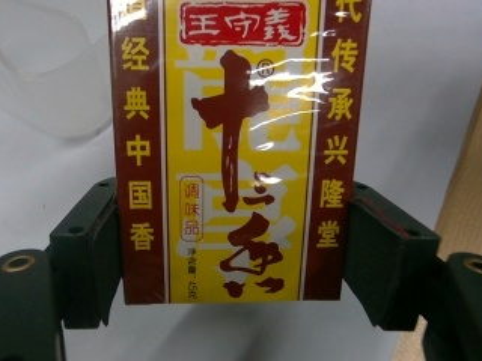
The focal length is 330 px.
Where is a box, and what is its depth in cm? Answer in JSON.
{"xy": [238, 71], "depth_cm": 7.3}
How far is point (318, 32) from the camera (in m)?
0.071
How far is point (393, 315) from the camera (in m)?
0.068
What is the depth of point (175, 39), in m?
0.072
